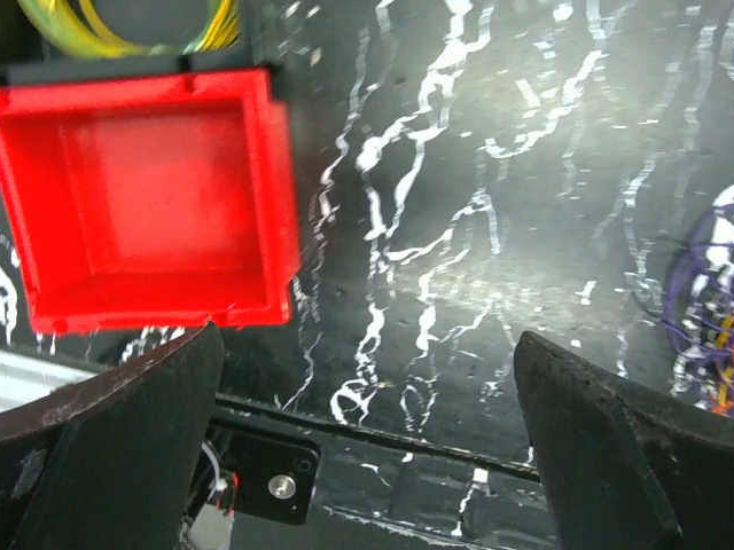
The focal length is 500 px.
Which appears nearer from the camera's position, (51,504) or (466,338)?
(51,504)

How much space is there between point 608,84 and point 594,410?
0.246 metres

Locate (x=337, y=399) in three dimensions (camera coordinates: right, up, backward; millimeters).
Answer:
(-20, -87, -345)

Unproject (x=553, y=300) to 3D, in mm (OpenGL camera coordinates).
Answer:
(119, -16, -313)

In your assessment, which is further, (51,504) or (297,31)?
(297,31)

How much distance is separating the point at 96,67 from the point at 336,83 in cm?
12.5

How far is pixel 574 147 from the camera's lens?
0.289 meters

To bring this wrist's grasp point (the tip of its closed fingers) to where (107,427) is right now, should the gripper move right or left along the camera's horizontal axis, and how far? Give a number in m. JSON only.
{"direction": "left", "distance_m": 0.045}

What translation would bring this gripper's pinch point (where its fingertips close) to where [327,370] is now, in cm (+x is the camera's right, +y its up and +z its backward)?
(-2.6, -4.6, -19.1)

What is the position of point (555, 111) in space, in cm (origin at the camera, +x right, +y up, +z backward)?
(10.9, 9.4, -28.5)

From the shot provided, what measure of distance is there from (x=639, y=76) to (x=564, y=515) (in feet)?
0.849

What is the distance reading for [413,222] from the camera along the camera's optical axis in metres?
0.309

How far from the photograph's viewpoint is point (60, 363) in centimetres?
35.9

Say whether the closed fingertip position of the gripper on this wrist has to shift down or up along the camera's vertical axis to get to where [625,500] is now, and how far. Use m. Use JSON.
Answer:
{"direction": "down", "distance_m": 0.020}

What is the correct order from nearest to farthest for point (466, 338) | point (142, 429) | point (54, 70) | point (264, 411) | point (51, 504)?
point (51, 504) → point (142, 429) → point (54, 70) → point (466, 338) → point (264, 411)

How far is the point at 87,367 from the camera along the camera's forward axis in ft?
1.174

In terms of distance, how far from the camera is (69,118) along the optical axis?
12.14 inches

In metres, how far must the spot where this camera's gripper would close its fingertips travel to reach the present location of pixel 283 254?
0.113

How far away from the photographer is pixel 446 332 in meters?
0.325

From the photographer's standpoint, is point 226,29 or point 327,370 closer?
point 226,29

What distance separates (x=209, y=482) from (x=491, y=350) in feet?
0.691

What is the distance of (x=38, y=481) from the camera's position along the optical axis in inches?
2.74

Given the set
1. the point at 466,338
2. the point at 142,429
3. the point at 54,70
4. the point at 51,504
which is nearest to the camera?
the point at 51,504

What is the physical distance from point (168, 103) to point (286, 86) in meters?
0.084

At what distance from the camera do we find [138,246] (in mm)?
329

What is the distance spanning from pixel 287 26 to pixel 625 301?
0.867 ft

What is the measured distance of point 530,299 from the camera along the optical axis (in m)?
0.315
